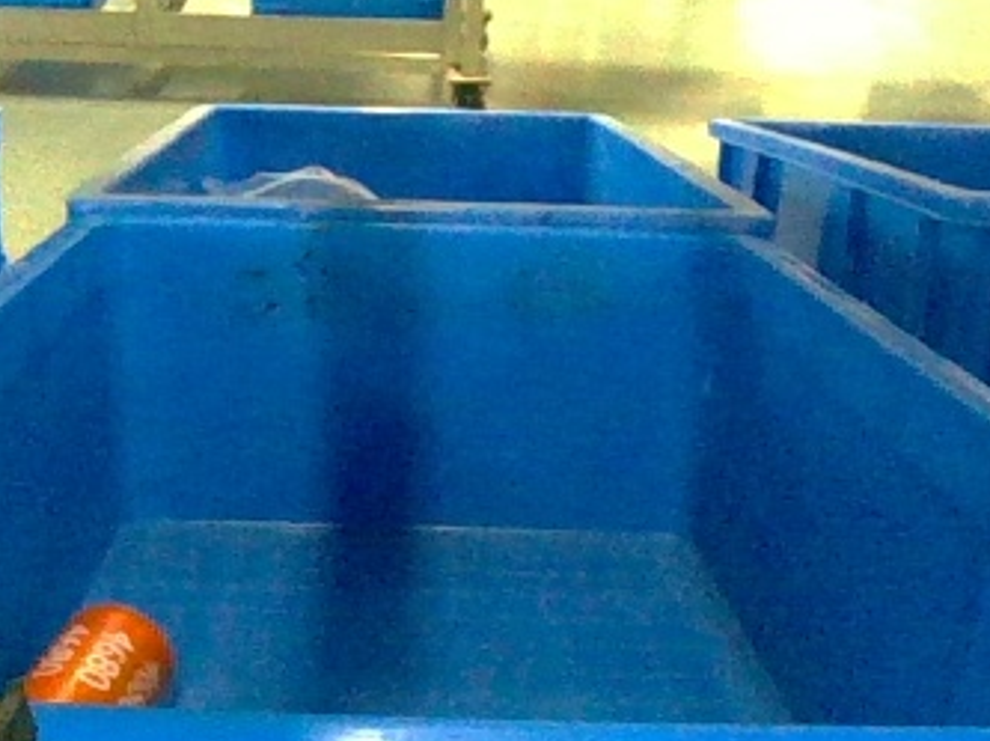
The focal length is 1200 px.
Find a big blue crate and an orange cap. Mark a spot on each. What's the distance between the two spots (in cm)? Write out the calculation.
Big blue crate: at (914, 215), depth ≈ 64.6 cm
Orange cap: at (114, 656), depth ≈ 41.9 cm
Offset across the image ≈ 43.5 cm
Depth offset = 64.6 - 41.9 = 22.7 cm
Straight-line distance = √(offset across the image² + depth offset²) = √(43.5² + 22.7²) = 49.1 cm
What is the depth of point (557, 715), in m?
0.475
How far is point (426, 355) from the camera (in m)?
0.582
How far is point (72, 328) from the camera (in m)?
0.504
